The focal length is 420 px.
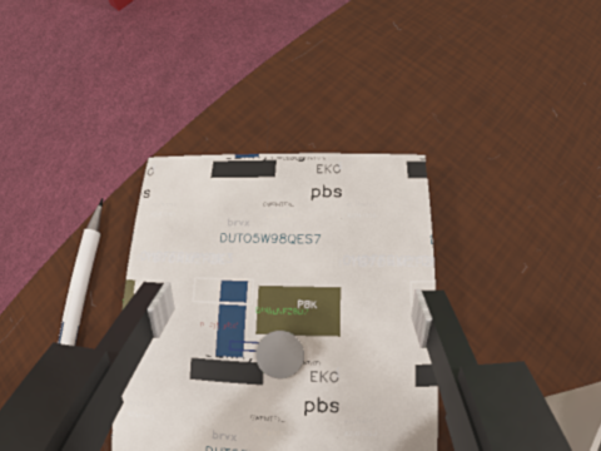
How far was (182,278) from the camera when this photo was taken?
20.4 cm

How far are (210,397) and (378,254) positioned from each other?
10.7cm

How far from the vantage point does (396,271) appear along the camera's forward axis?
7.76 inches

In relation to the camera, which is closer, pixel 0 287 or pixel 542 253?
pixel 542 253

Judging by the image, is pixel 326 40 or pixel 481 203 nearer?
pixel 481 203

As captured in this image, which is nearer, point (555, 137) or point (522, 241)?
point (522, 241)

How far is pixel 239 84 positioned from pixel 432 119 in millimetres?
133

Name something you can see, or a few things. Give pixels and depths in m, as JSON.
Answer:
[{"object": "pen", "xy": [80, 279], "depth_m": 0.223}, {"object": "book", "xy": [297, 277], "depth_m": 0.200}, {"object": "coin", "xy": [279, 355], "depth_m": 0.185}]

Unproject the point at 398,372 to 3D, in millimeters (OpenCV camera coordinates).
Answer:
(45, 68, 180)

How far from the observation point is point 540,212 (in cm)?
22.5

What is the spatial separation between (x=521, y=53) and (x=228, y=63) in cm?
109.0

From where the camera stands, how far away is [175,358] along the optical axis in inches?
7.48

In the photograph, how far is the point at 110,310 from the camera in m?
0.225

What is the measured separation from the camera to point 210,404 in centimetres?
18.1

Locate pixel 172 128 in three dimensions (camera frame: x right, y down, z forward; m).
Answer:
(-0.373, -0.280, 1.143)

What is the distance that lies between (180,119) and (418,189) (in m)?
1.066

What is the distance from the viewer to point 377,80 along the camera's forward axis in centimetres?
26.7

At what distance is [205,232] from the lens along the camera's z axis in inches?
8.36
